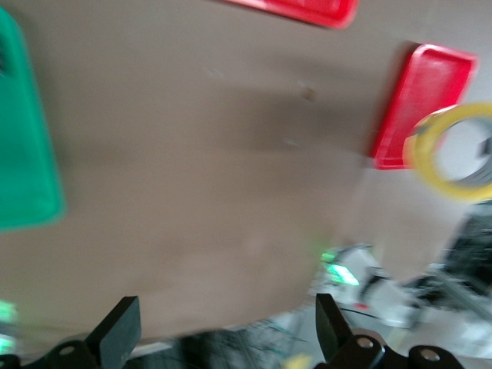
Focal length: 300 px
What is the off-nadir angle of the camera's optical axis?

38°

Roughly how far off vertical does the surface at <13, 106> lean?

89°

